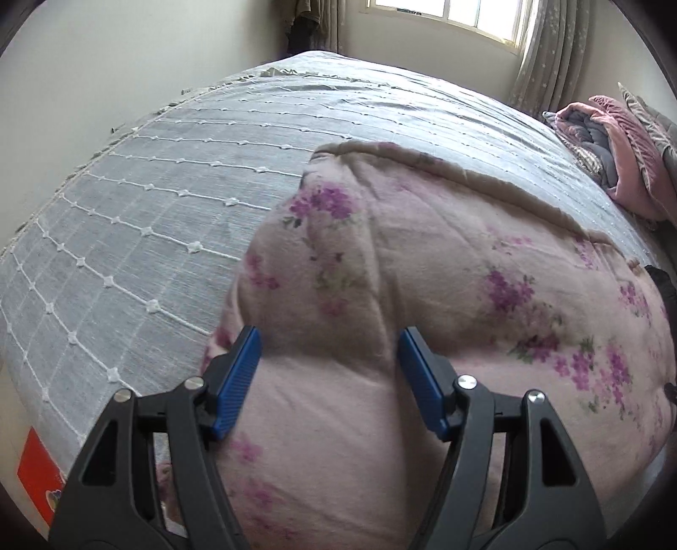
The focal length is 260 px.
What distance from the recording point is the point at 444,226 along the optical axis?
0.511ft

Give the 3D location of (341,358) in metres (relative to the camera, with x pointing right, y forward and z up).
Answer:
(0.006, 0.111, -0.040)

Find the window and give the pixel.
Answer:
(478, 21)

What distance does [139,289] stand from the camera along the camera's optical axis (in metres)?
0.19

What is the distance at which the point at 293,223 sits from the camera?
154 mm

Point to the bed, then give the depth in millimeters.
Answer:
(169, 203), 265 millimeters

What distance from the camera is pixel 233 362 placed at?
8.2cm

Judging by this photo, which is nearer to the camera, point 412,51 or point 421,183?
point 421,183

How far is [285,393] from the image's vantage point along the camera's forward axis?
0.10m

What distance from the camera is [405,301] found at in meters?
0.13

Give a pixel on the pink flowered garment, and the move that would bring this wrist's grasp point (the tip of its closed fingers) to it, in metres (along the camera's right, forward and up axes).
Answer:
[423,296], offset (0.049, -0.003, 0.020)

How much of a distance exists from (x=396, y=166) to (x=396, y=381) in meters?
0.18

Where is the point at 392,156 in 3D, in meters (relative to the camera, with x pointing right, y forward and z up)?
(0.057, 0.213, 0.099)

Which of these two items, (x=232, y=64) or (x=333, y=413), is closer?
(x=333, y=413)

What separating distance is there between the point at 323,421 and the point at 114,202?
381 millimetres

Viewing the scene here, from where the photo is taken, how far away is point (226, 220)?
25.2 centimetres

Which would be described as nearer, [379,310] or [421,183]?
[379,310]

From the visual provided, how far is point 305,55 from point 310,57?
0.08m

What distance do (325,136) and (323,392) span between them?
1.275 feet

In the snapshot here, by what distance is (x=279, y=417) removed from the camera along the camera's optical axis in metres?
0.09
